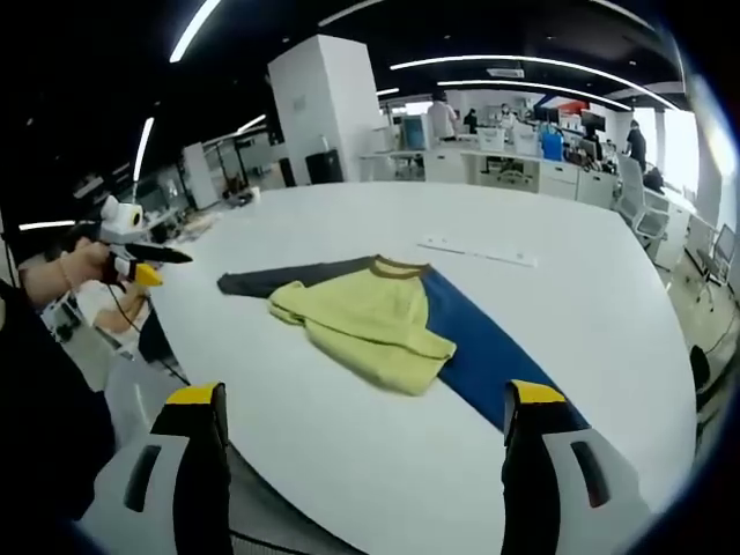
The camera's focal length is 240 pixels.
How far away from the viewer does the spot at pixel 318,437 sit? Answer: ~10.1 inches
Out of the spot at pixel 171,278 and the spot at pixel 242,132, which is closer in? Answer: The spot at pixel 171,278
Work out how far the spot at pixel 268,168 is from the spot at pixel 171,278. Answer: ~217.5 inches
